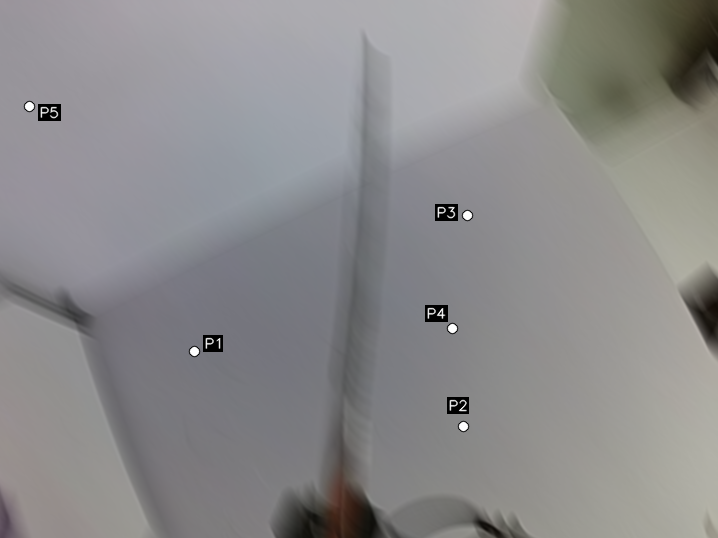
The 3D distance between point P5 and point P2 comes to 71.4 centimeters.
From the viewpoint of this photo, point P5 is 41.8 centimeters away.
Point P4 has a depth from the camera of 80.4 centimeters.
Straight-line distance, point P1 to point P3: 51.1 centimeters.
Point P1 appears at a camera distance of 80.6 centimeters.
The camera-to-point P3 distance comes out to 86.4 centimeters.
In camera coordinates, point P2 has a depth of 75.5 centimeters.
